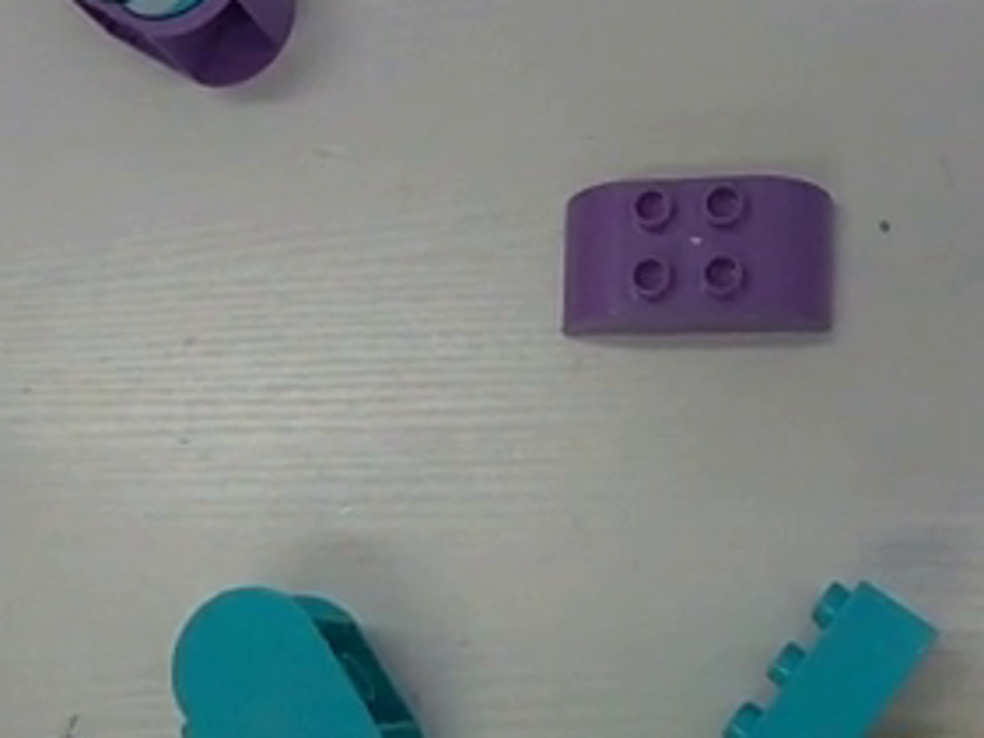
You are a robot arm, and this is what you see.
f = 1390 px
Question: In top-left-origin pixel coordinates, would checking whether the y of the teal brick at [810, 725] is below the y of the purple brick at [698, 260] numerically return true?
Answer: no

Question: Would a line sliding down from the top of the photo reach the teal brick at [810, 725] before the purple brick at [698, 260]?
Answer: no

